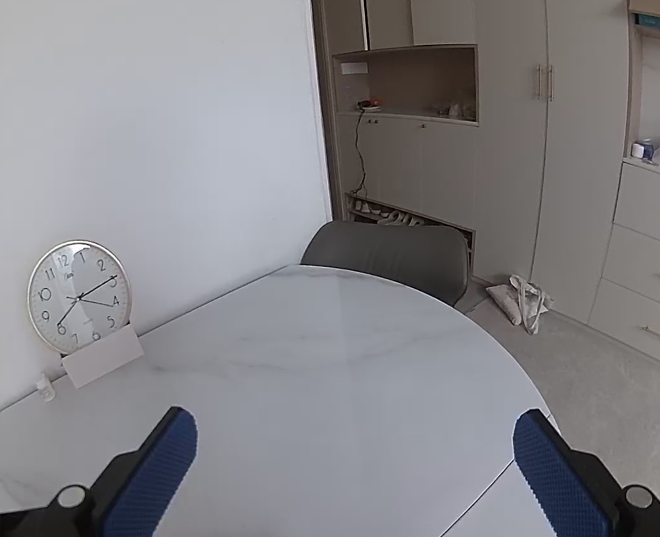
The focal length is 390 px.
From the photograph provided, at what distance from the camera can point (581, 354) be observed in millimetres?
1643

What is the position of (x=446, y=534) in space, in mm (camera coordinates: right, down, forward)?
(150, 344, 412)

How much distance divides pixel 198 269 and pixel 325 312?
1.160ft

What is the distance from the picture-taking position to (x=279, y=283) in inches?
41.23

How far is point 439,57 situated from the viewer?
2171 mm

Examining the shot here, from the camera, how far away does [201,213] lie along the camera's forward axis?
94.0 centimetres

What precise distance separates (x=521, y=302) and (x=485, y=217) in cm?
53.0

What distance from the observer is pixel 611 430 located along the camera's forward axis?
4.021 ft

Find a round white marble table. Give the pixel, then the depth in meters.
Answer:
(309, 404), 0.658 meters

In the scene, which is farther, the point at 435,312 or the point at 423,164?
the point at 423,164

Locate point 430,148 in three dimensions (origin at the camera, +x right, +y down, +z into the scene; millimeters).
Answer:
(597, -733, 2256)

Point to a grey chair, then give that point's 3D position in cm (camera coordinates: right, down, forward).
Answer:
[386,256], at (15.3, -3.2, 106.4)

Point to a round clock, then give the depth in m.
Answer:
[77, 296], 0.757 m

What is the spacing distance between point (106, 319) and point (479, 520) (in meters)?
0.838

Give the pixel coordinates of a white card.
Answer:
(102,363)

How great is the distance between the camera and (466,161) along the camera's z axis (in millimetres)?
2088

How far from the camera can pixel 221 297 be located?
1020mm

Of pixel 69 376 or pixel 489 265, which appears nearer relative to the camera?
pixel 69 376

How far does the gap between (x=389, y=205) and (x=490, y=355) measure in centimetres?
213.7

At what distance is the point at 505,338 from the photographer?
6.035 feet
